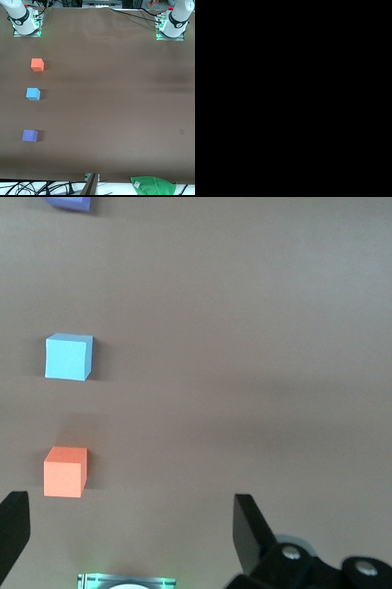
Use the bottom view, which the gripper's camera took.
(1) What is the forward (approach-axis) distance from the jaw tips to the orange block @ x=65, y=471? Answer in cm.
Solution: 39.0 cm
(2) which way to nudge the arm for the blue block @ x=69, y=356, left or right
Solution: left
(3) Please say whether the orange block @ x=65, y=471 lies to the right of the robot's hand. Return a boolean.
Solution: false
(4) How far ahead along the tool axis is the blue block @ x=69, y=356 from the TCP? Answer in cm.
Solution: 35.7 cm
